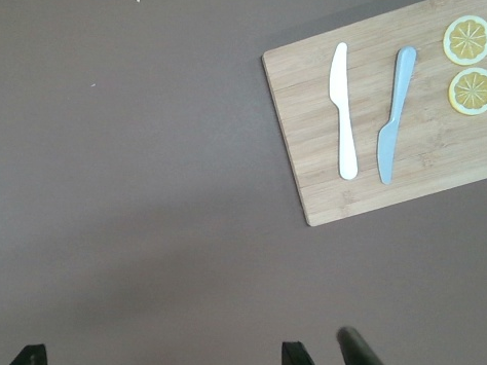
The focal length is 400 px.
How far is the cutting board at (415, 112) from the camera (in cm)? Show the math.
Physical span ~ 23.8 cm
Opposite edges: (388, 13), (437, 190)
Span in pixels = sqrt((437 - 388)**2 + (190 - 13)**2) = 184 px
Distance = focal length * physical span / span in pixels = 400 * 23.8 / 184 = 51.7 cm
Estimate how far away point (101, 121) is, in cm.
55.1
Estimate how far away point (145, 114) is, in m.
0.546
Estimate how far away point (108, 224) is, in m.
0.566
